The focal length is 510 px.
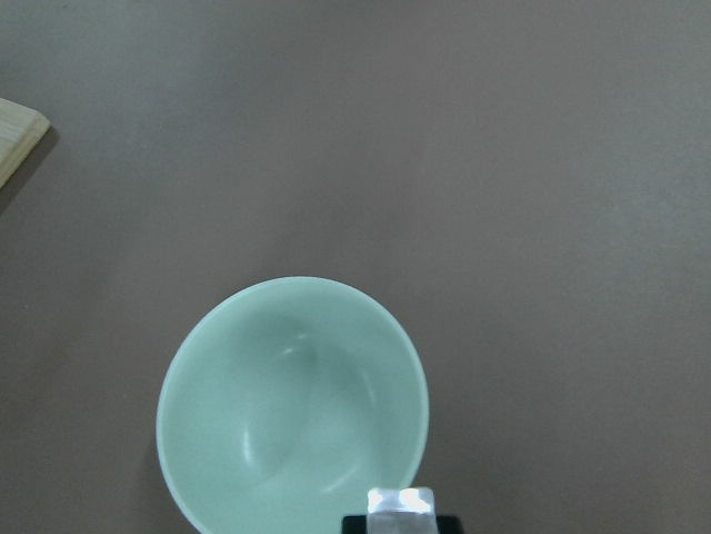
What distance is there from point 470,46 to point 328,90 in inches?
4.43

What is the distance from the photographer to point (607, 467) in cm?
26.0

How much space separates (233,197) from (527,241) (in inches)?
7.87

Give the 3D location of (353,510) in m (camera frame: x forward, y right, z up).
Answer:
(0.254, -0.002, -0.121)

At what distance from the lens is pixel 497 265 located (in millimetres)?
313

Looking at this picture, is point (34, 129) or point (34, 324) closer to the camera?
point (34, 324)

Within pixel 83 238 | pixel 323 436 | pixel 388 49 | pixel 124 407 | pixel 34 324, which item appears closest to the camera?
pixel 323 436

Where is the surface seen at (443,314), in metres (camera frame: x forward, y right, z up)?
(0.305, 0.052, -0.029)

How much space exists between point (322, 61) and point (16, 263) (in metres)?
0.271

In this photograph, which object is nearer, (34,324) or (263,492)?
(263,492)

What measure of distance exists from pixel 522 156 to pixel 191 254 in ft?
0.760

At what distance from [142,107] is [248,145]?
104 mm

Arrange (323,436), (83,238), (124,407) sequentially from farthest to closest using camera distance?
(83,238), (124,407), (323,436)

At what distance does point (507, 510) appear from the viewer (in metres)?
0.259

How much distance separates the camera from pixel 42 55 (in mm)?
459

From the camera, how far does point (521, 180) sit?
0.335 metres

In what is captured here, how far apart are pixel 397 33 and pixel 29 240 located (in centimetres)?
31.8

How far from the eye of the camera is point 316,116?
382 mm

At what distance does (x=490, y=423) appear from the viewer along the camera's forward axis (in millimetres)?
276

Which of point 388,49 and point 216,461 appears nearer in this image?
point 216,461

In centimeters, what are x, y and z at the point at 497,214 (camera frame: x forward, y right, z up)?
(32.7, 8.9, 3.3)

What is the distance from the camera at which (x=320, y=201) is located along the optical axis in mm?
350

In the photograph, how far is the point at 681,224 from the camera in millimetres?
307
